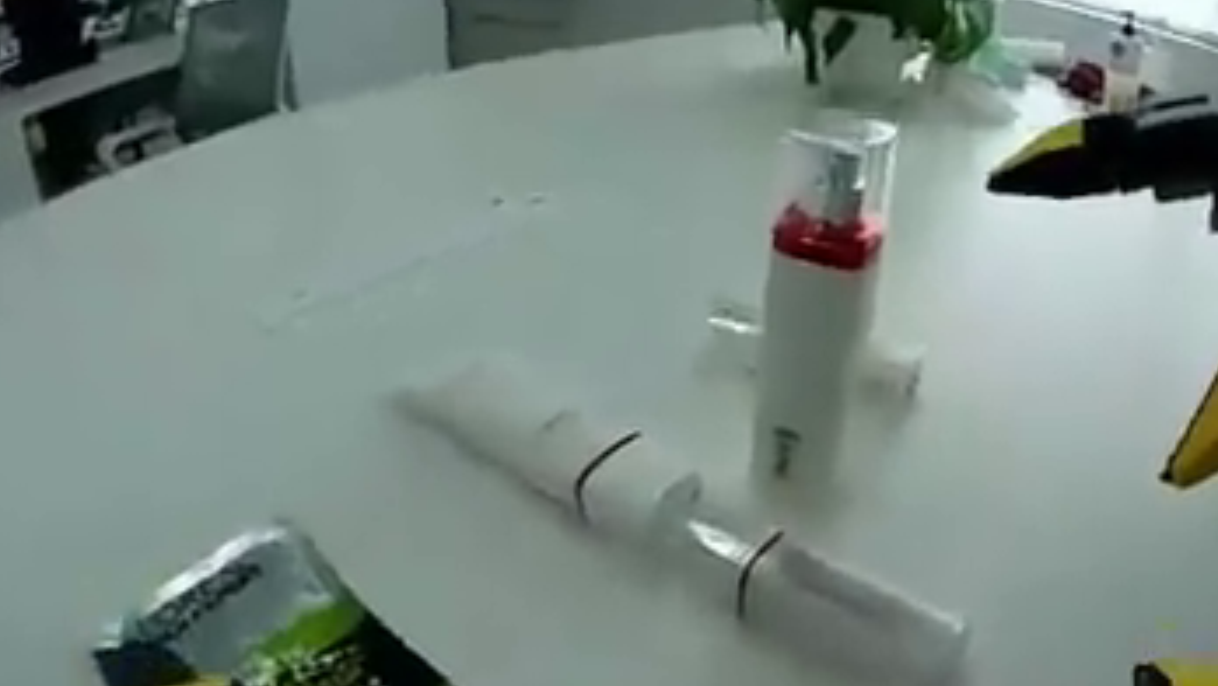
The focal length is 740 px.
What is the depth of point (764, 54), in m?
1.288
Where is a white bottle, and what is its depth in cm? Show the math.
Position in the image: (824, 274)
Endpoints: (764, 297), (872, 309)
Size in the image = √((872 - 764)² + (309 - 297)²) = 109 px
Actual size ≈ 4.1 cm
Depth = focal length × actual size / size in the image = 740 × 4.1 / 109 = 27.8 cm
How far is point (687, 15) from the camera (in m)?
2.789
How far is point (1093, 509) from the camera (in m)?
0.317
